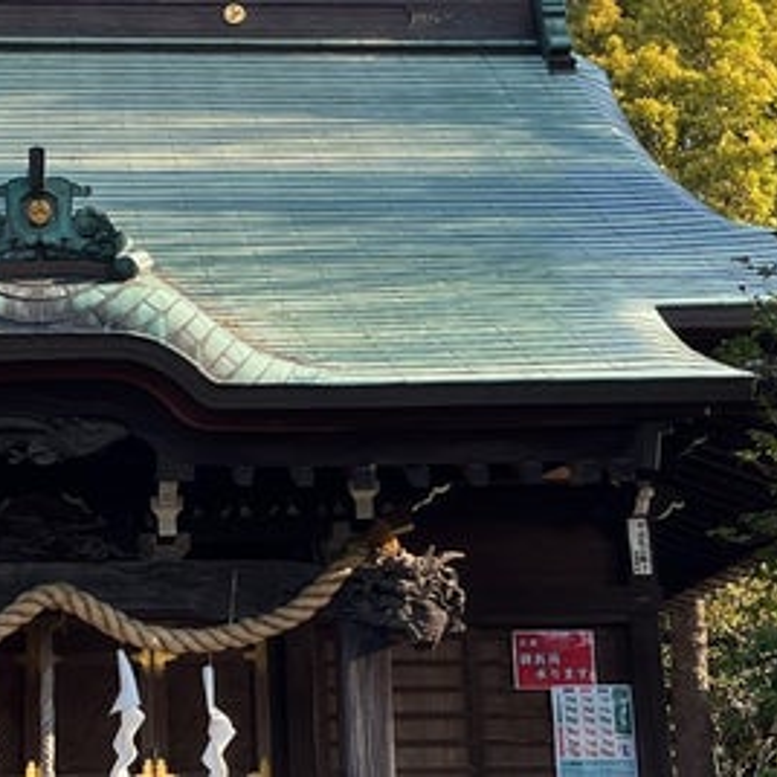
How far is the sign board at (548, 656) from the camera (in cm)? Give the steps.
Edge pixels: (511, 660), (596, 660)
Physical span ≈ 38.0 cm
Apparent span = 596 - 511 = 85 px
Focal length ≈ 1860 px
Distance = focal length * physical span / apparent span = 1860 * 38.0 / 85 = 831.5 cm
